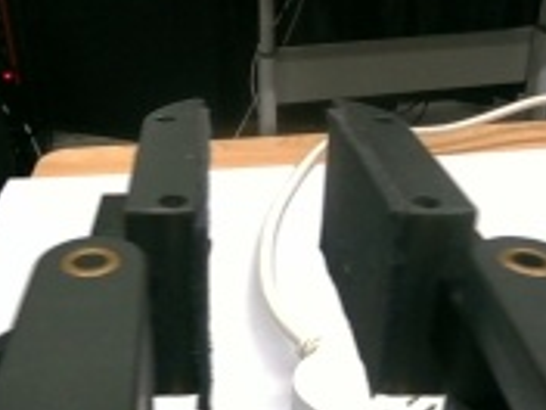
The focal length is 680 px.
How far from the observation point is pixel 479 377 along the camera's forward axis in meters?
0.080

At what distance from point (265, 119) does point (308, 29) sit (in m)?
0.507

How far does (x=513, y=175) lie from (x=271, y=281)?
0.736ft

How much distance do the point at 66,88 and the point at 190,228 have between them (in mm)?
1983

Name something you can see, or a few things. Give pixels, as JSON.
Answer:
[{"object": "white cord", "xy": [265, 265]}]

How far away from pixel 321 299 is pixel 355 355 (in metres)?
0.088

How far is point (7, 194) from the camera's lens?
0.442 meters

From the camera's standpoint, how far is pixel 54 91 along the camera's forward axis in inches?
76.46

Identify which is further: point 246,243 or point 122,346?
point 246,243

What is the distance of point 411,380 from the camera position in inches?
3.59

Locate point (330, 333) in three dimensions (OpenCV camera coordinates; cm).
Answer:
(2.6, 6.0, 31.7)

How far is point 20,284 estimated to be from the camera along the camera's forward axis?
35.0cm

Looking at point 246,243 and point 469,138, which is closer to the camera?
point 246,243

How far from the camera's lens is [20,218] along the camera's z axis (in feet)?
1.350

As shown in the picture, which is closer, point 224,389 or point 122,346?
point 122,346

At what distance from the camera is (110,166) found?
1.713 ft

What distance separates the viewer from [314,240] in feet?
1.287

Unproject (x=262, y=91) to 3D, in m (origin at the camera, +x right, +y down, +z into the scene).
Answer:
(-0.032, -0.303, 1.797)
